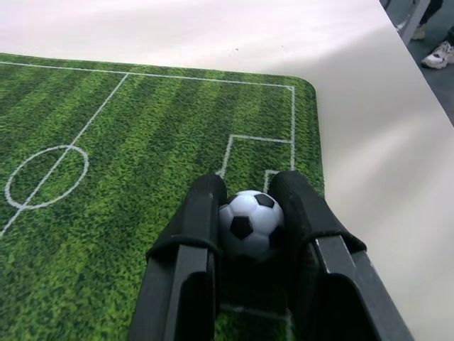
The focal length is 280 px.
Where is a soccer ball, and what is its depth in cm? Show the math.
Position in the image: (250, 224)
Edges: (251, 190), (251, 263)
Size in pixels = 263 − 190 = 73 px
Physical size ≈ 2.0 cm
Depth = focal length × physical size ÷ size in pixels = 280 × 2.0 ÷ 73 = 7.7 cm
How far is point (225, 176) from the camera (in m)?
0.123
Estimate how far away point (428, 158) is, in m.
0.129
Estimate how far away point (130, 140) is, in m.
0.138
